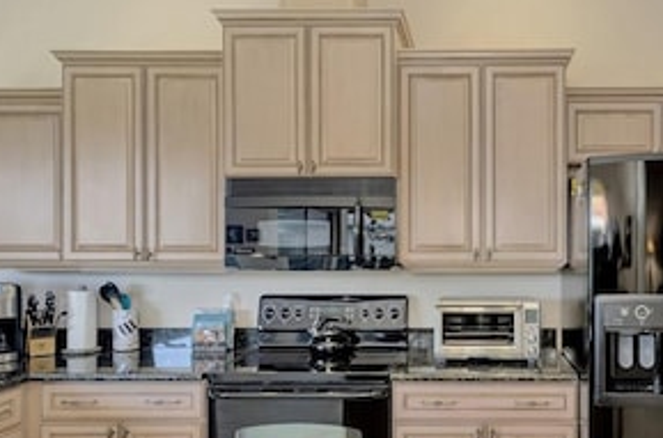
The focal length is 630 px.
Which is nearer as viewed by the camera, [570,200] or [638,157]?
[638,157]

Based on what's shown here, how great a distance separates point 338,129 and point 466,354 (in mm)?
1189

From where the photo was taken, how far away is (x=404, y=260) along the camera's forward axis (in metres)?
2.90

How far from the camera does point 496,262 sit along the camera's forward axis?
9.27 ft

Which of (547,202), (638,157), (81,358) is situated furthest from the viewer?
(81,358)

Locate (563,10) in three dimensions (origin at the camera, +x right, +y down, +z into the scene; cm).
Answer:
(125, -111, 324)

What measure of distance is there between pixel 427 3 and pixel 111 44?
5.59 ft

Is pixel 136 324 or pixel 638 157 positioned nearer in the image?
pixel 638 157

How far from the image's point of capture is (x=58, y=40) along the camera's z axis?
379 cm

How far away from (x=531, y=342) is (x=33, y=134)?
256cm

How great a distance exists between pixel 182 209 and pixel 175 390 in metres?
0.85

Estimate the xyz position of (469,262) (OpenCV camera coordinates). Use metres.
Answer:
(0.65, 0.20, 2.84)

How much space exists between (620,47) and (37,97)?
2901 mm

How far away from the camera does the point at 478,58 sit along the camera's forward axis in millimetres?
2852

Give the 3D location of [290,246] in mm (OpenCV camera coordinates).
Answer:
(-159, 134, 2983)

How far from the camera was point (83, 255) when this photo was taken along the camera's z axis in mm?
3286

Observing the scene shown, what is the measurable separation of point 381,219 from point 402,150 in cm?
33

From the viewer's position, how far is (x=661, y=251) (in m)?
2.19

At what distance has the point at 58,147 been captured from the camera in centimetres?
335

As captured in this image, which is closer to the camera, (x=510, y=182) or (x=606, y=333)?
(x=606, y=333)

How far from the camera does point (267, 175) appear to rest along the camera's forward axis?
2999mm

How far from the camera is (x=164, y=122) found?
3.21 m

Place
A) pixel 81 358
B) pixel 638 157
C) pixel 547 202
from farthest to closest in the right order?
pixel 81 358 > pixel 547 202 > pixel 638 157
